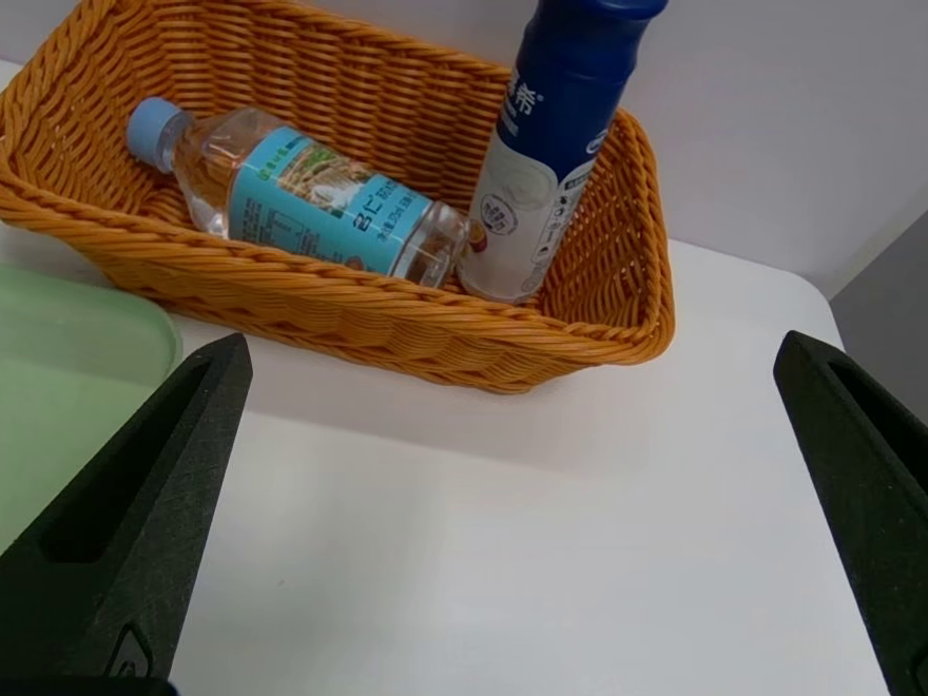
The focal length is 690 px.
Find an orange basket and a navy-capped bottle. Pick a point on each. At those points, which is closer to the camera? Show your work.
Orange basket: at (383, 93), depth ≈ 38.8 cm
Navy-capped bottle: at (584, 33), depth ≈ 24.9 cm
Compare the depths: 24.9 < 38.8
Closer: navy-capped bottle
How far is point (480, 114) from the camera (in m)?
0.393
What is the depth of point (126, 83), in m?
0.341
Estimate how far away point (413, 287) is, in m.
0.269
